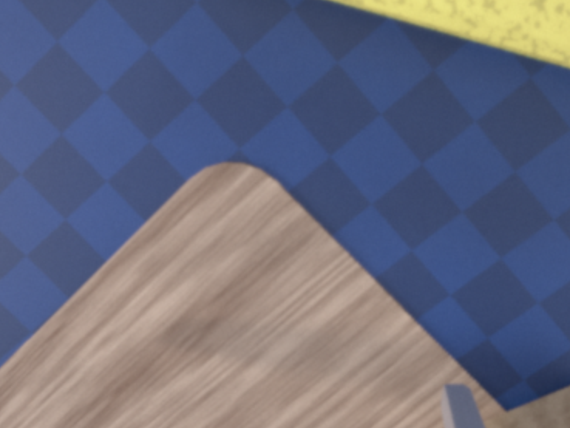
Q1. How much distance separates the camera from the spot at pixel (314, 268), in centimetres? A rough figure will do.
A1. roughly 12 centimetres

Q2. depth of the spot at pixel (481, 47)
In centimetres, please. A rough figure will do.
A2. roughly 10 centimetres

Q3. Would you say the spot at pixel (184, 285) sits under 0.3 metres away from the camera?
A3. yes

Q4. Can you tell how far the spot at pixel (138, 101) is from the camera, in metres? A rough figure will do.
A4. roughly 0.11 metres

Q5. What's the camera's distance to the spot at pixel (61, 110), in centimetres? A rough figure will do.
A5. roughly 11 centimetres

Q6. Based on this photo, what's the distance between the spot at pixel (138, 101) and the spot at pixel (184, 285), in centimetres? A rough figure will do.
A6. roughly 4 centimetres

